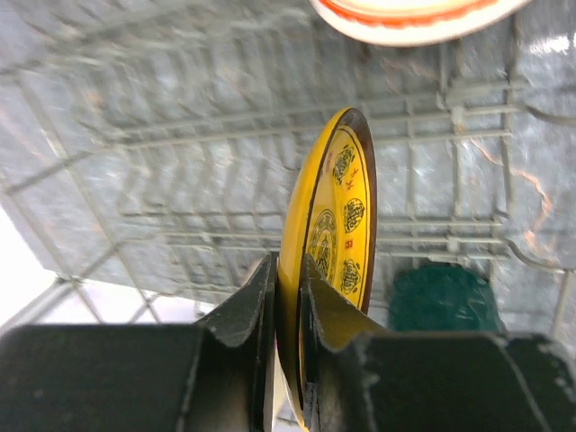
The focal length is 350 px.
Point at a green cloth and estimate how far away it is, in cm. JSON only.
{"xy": [435, 297], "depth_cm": 27.0}
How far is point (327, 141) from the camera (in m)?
0.140
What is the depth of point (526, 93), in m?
0.210
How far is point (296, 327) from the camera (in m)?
0.113
